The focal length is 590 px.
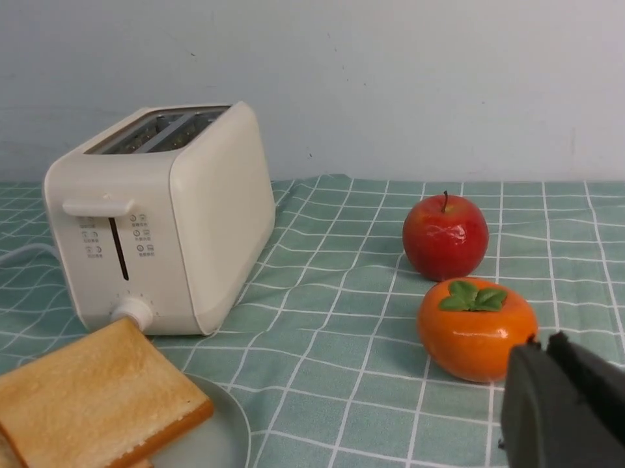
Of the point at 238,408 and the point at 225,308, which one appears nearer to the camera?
the point at 238,408

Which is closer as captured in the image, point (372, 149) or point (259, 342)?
point (259, 342)

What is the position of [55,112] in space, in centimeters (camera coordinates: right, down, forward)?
(-40.2, -19.1, 93.2)

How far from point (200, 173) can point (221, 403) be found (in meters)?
0.179

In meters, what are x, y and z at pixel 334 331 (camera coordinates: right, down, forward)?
(0.019, 0.084, 0.507)

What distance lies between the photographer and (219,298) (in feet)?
1.661

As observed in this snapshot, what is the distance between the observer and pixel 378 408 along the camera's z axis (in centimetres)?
41.6

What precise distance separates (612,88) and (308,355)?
49.7 centimetres

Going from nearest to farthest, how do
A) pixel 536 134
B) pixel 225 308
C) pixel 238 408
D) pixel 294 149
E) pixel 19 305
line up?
pixel 238 408 < pixel 225 308 < pixel 19 305 < pixel 536 134 < pixel 294 149

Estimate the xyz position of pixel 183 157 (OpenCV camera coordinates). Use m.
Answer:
(-0.101, -0.060, 0.466)

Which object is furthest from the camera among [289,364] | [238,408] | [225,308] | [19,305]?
[19,305]

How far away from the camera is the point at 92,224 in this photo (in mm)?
467

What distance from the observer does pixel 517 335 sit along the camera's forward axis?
1.328 feet

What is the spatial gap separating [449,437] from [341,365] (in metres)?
0.104

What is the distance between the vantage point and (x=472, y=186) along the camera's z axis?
773mm

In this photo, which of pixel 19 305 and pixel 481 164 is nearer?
pixel 19 305

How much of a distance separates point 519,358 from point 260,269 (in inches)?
20.99

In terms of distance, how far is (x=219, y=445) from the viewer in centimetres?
40.0

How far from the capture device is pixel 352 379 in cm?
44.5

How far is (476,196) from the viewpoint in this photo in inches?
29.33

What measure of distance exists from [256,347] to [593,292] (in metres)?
0.298

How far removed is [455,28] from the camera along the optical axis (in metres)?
0.709

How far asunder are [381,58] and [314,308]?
0.365 metres
